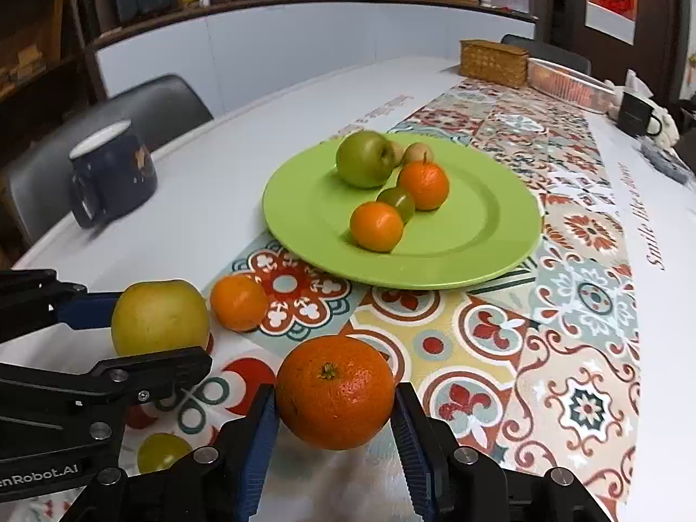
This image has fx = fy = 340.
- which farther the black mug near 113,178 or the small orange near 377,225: black mug
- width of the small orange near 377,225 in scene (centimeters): 3.4
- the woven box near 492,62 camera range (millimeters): 578
